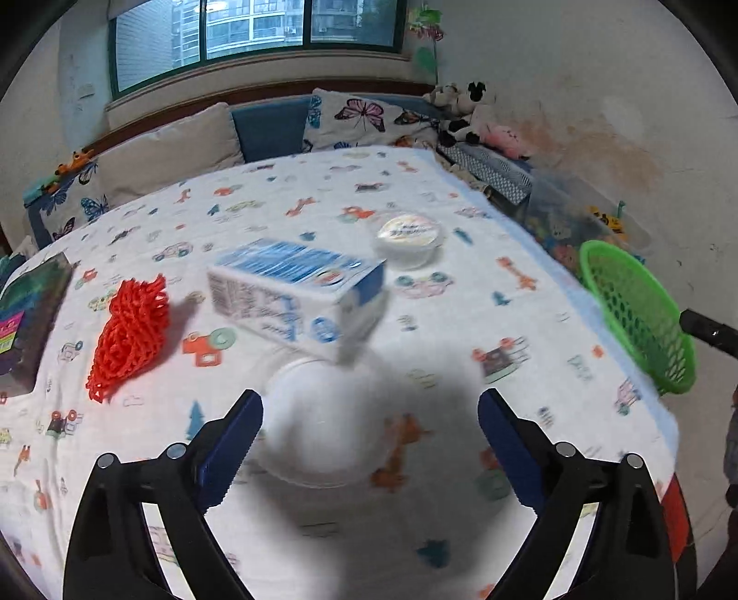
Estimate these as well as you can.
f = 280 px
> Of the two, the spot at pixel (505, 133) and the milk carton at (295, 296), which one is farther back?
The spot at pixel (505, 133).
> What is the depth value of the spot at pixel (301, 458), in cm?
14.3 cm.
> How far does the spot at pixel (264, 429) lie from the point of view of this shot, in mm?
151 mm.
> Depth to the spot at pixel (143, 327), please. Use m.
0.147 m.
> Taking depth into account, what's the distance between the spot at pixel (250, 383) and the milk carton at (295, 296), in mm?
74 mm.
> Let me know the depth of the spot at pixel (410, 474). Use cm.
14.0 cm.
